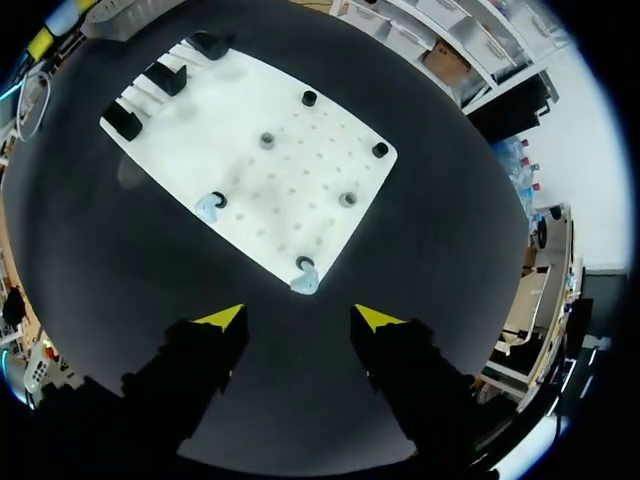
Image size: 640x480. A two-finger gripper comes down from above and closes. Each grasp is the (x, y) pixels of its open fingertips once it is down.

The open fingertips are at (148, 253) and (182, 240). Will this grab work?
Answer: No

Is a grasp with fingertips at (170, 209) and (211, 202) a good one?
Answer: No

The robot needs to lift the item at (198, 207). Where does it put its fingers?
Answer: [[191, 214], [236, 209]]

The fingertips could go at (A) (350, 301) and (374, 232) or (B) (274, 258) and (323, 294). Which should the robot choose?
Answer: B

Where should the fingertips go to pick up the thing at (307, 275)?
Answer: [[281, 258], [322, 286]]

